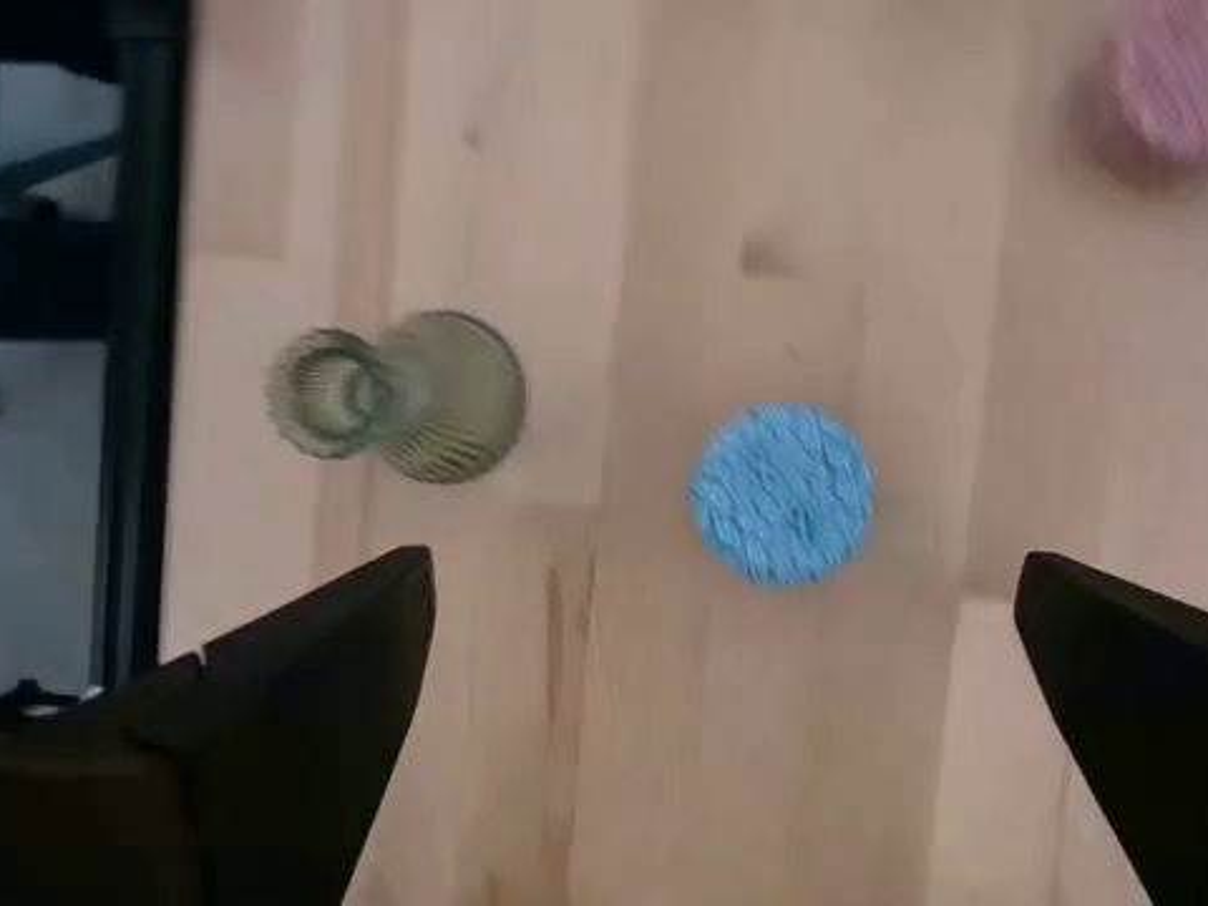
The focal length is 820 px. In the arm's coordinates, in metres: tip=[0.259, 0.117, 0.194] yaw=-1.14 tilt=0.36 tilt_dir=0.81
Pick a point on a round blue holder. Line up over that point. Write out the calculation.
Round blue holder: pixel (781, 492)
Where the gripper would land: (757, 493)
Gap right in the image ≈ 0.008 m
Gap up in the image ≈ 0.001 m
Image right, in the arm's axes = (cos(yaw), sin(yaw)) = (cos(-1.14), sin(-1.14)) = (0.418, -0.909)
Image up, in the arm's axes = (-sin(yaw), cos(yaw)) = (0.909, 0.418)
Move = gap right × image right + gap up × image up = 0.008 × (0.418, -0.909) + 0.001 × (0.909, 0.418) = (0.004, -0.007) m
Goal = tip + move = (0.259, 0.117) + (0.004, -0.007) = (0.263, 0.110) m
Length of the move = √(0.004² + (-0.007)²) = 0.008 m
Lined up before the move (within 0.02 m)? 0.008 < 0.02, so yes
